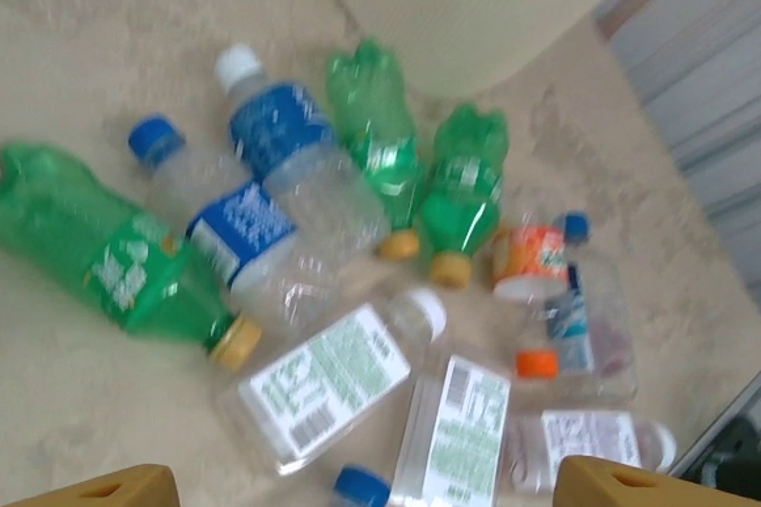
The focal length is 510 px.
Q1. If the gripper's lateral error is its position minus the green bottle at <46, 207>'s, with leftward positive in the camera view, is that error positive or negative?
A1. Negative.

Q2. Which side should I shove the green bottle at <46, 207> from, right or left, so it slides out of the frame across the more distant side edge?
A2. Left.

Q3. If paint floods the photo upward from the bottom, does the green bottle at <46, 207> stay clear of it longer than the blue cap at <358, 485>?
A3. Yes.

